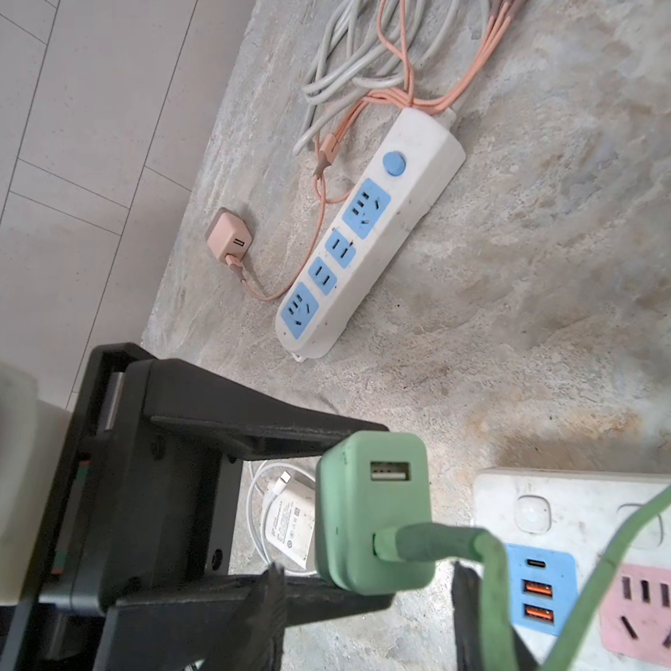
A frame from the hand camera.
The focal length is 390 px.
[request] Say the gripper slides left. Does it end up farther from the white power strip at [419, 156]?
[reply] Yes
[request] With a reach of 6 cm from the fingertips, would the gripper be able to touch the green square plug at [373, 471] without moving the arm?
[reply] Yes
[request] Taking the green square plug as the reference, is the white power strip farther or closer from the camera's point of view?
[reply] Farther
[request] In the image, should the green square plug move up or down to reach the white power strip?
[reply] Up
